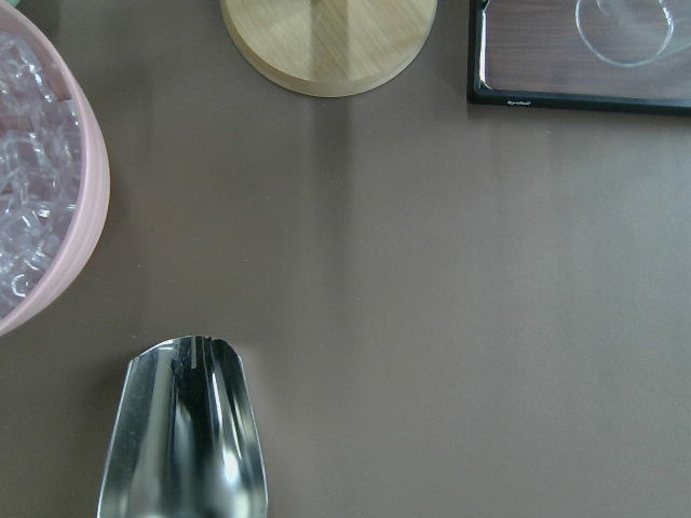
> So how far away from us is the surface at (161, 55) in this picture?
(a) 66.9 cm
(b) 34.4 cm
b
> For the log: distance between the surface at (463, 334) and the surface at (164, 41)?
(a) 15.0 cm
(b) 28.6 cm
b
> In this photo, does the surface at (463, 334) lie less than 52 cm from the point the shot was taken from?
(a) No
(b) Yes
b
